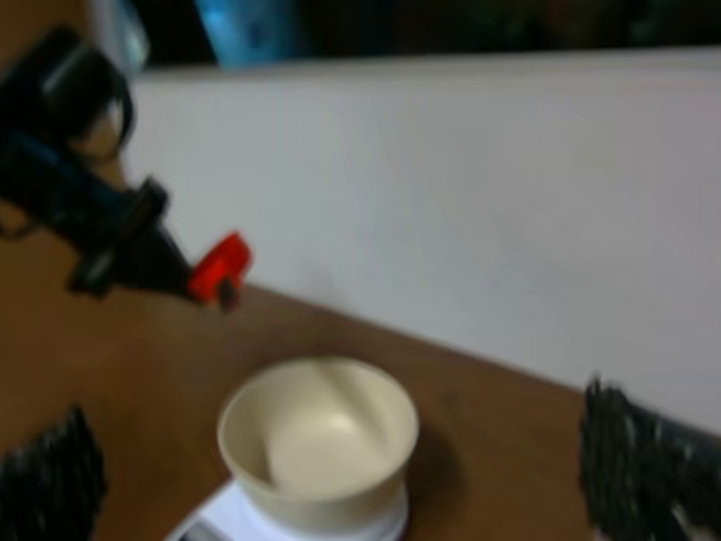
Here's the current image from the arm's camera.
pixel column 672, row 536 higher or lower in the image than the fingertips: Lower.
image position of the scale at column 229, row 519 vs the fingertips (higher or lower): Lower.
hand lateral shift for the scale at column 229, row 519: Left by 8 cm.
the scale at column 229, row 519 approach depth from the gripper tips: 22 cm.
